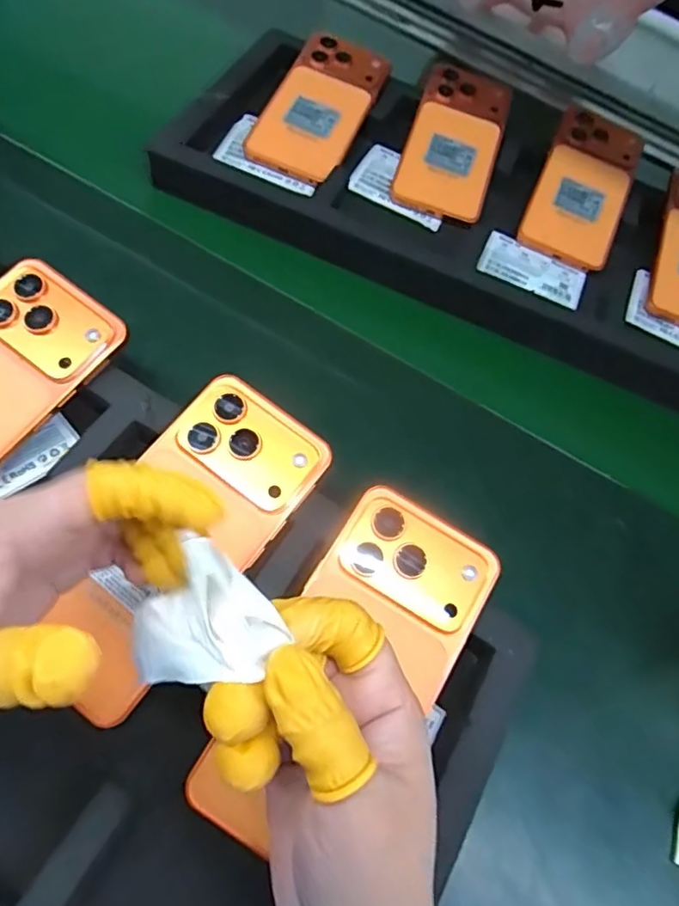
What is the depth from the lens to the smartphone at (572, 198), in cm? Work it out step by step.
Opposite edges: (613, 123), (558, 259)
Physical size across the view ~ 12.5 cm
Apparent size = sqrt((613 - 558)**2 + (259 - 123)**2) = 147 px
Focal length ~ 580 px
Distance from the camera = focal length * physical size / apparent size = 580 * 12.5 / 147 = 49.3 cm
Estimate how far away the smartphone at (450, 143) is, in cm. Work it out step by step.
Opposite edges: (477, 74), (431, 214)
Physical size across the view ~ 12.6 cm
Apparent size = sqrt((477 - 431)**2 + (214 - 74)**2) = 147 px
Distance from the camera = focal length * physical size / apparent size = 580 * 12.6 / 147 = 49.7 cm
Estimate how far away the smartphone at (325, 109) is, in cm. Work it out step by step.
Opposite edges: (357, 46), (282, 172)
Physical size across the view ~ 12.4 cm
Apparent size = sqrt((357 - 282)**2 + (172 - 46)**2) = 147 px
Distance from the camera = focal length * physical size / apparent size = 580 * 12.4 / 147 = 48.9 cm
